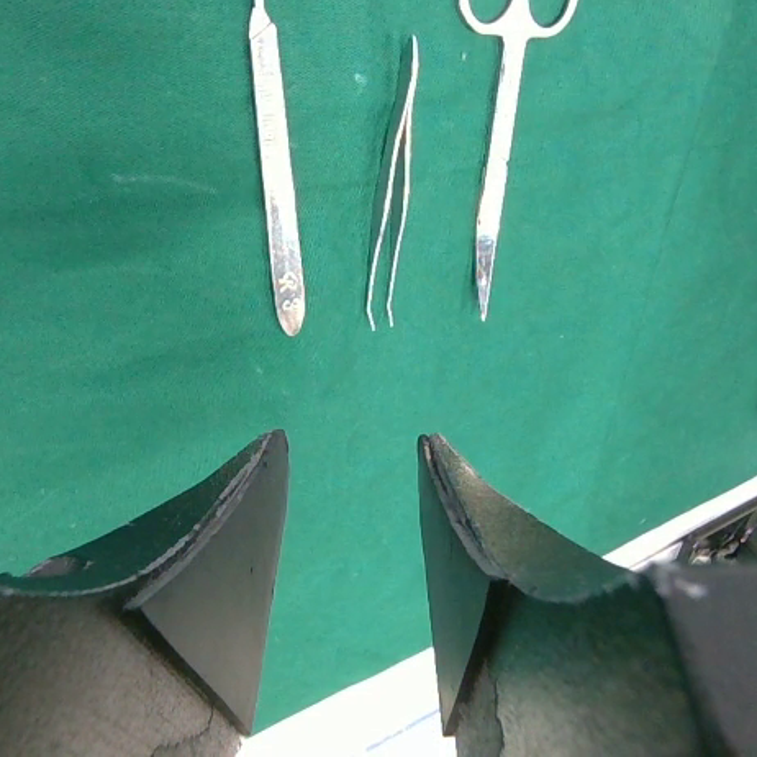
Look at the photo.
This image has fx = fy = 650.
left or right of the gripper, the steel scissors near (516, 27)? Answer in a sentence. To reach the steel scissors near (516, 27), the hand has to go right.
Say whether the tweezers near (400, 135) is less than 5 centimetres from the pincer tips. no
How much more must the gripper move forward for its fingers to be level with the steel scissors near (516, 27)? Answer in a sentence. The gripper's remaining advance to be level with the steel scissors near (516, 27) is 0.152 metres.
